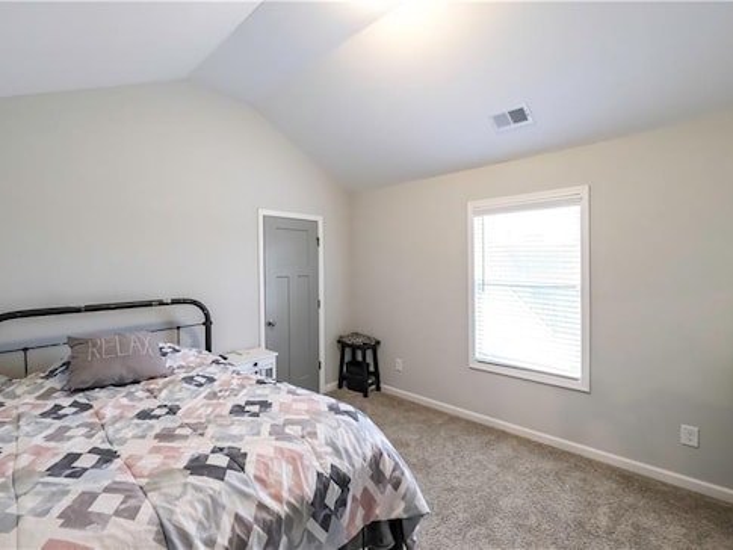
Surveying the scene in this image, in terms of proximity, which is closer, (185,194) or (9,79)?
(9,79)

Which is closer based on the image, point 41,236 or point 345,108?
point 41,236

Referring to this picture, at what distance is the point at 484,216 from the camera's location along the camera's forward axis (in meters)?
3.38

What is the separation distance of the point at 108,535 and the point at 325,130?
10.8 ft

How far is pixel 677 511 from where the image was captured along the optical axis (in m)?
2.14

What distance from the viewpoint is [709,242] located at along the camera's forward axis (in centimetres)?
227

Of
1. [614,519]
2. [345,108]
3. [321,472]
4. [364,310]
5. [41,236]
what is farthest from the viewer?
[364,310]

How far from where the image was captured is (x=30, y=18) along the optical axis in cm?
172

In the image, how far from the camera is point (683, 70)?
206 centimetres

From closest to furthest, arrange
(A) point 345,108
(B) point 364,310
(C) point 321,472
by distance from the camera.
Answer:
(C) point 321,472 < (A) point 345,108 < (B) point 364,310

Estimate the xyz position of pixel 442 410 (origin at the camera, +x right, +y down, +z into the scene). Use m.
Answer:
(0.73, 1.31, 3.71)

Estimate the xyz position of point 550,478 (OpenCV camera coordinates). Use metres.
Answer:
(1.21, 1.34, 2.51)

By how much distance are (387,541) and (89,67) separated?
3.05m

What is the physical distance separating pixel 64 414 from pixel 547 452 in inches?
119

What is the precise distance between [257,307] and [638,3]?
11.2 feet

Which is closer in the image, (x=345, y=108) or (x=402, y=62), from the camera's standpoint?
(x=402, y=62)

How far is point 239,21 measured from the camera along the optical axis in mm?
2290

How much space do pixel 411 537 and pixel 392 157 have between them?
2980 mm

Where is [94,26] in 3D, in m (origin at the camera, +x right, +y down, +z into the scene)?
(-1.33, -1.21, 1.92)

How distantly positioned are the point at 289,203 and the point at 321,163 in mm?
587

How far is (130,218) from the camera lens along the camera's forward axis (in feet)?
9.65

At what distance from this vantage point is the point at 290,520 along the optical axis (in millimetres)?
1282

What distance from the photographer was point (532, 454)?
9.29 feet
